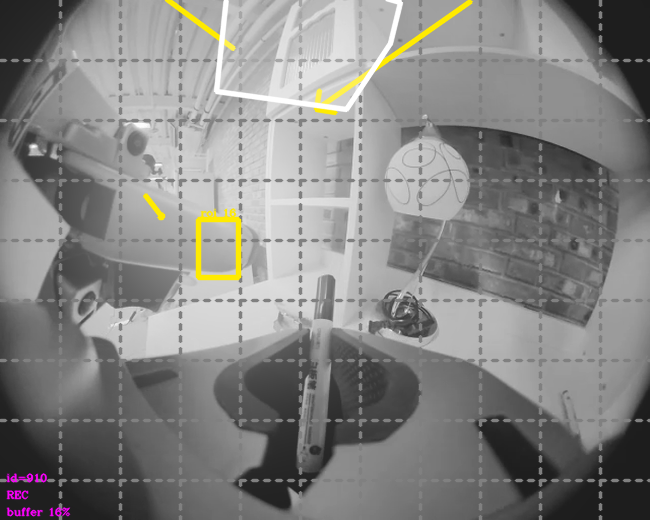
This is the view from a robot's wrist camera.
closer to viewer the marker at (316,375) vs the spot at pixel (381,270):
The marker at (316,375)
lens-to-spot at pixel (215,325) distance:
26.7 centimeters
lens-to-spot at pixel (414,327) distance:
23.6 centimeters
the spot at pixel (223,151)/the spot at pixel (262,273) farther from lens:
The spot at pixel (223,151)
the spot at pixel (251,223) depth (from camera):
119.4 centimeters
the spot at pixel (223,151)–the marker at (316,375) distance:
239.2 centimeters
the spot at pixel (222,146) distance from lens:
157.6 centimeters
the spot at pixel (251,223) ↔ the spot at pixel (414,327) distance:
128.7 centimeters
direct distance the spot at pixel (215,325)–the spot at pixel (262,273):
82.4 centimeters
